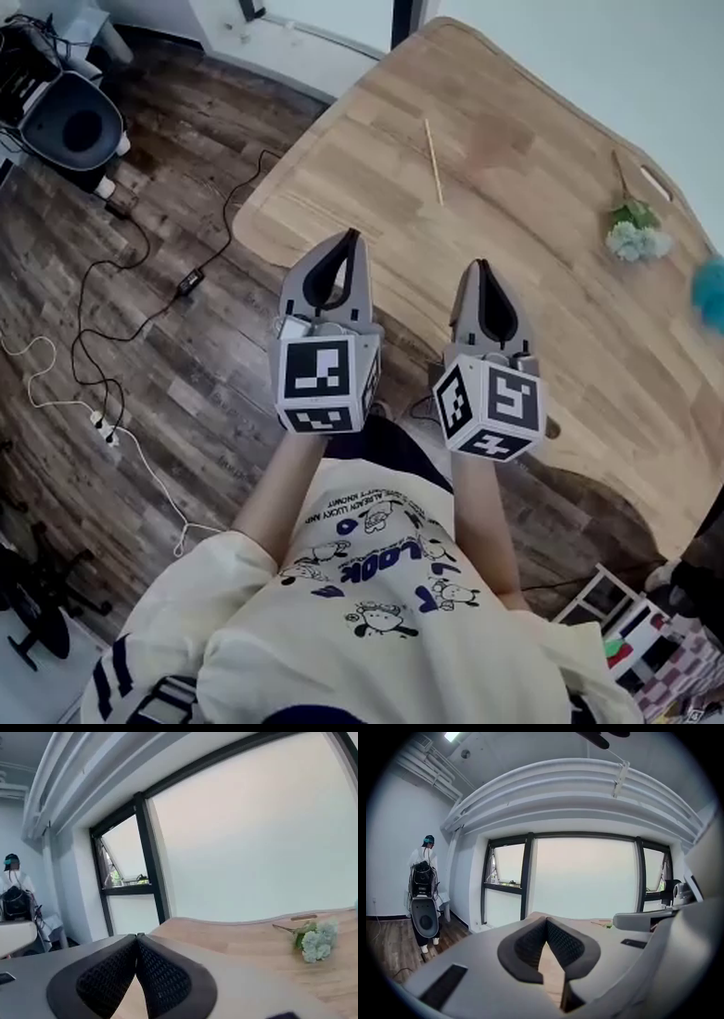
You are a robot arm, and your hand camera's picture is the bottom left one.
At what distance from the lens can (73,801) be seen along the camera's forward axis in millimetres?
1161

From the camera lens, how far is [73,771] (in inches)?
28.29

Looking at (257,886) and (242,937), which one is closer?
(242,937)

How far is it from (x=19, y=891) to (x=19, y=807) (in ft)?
5.842

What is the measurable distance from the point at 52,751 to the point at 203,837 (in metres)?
1.243

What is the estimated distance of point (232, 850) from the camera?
0.977 m

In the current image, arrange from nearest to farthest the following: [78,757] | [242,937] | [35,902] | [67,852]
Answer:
1. [242,937]
2. [78,757]
3. [35,902]
4. [67,852]

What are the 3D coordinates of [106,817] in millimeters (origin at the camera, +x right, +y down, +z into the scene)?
(-820, -687, 1385)

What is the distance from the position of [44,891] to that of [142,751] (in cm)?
230.7

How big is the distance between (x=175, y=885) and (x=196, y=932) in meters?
0.626

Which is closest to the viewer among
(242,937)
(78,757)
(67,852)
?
(242,937)

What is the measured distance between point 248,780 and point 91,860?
5.903 ft

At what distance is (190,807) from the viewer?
1.050 m

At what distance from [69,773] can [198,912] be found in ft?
5.139

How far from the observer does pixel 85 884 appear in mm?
1423

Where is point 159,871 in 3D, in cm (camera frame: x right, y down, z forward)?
(-16.1, -3.1, 120.1)

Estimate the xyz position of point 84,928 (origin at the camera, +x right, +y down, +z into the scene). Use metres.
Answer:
(-1.145, 0.710, 1.459)

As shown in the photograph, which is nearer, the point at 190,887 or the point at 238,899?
the point at 238,899

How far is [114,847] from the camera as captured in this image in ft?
5.391

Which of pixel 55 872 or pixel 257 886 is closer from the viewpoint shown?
pixel 257 886

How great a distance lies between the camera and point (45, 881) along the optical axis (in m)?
1.558

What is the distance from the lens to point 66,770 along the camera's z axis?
680mm

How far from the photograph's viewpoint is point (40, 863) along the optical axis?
150.8 cm
